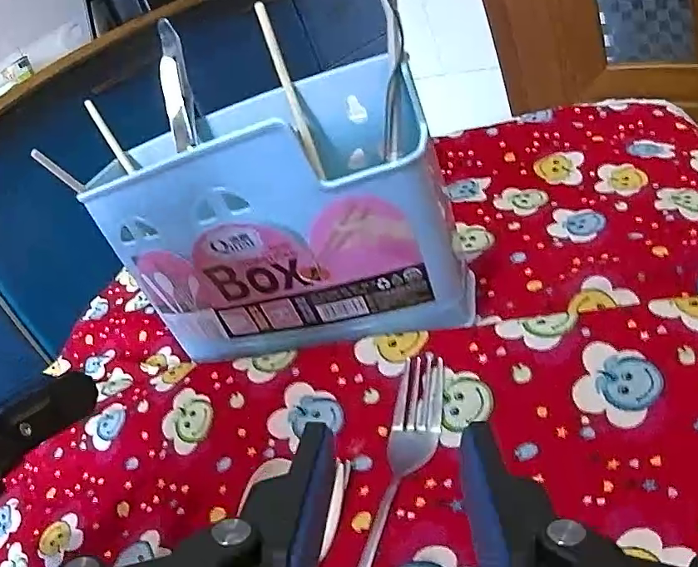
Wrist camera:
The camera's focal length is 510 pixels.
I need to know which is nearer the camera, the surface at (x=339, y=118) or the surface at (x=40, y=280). the surface at (x=339, y=118)
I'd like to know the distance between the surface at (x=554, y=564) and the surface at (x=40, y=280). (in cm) 73.8 cm
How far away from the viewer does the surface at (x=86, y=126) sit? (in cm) 66.9 cm
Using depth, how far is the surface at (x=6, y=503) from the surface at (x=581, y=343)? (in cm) 37.6 cm
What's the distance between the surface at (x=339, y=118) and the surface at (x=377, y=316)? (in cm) 10.6 cm
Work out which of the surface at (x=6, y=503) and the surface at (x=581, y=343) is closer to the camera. the surface at (x=581, y=343)
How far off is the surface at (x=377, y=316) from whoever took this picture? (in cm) 26.2 cm
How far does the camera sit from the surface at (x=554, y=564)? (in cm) 6.7 cm
